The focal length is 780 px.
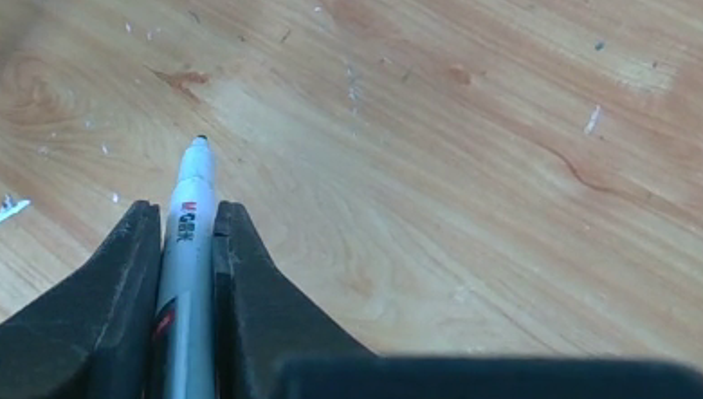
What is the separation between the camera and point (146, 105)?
0.32 meters

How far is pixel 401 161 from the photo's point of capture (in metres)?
0.31

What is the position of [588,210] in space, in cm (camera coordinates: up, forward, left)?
(-0.3, 30.1, -8.4)

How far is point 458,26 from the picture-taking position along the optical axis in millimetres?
313

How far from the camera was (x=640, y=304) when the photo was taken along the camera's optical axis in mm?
296

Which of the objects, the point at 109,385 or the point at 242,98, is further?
the point at 242,98

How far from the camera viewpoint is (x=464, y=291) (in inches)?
11.81

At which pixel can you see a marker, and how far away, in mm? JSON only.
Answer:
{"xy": [190, 186], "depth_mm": 142}

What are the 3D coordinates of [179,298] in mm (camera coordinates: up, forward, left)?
(-14, 112, 25)

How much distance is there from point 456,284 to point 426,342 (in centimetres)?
2.4

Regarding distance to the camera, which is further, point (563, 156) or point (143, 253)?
point (563, 156)

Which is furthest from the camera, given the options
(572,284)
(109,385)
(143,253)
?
(572,284)

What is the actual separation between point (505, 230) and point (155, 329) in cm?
21.1

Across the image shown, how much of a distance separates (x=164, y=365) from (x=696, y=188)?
249 mm

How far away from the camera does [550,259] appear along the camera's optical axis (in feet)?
0.98

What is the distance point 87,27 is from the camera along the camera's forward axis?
0.32 meters

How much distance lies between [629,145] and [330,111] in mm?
111

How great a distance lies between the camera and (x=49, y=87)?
320 mm
